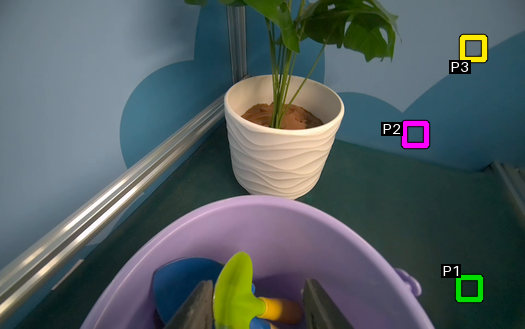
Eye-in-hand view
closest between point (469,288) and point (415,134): point (469,288)
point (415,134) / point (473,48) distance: 17.1 cm
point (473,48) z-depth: 33.8 cm
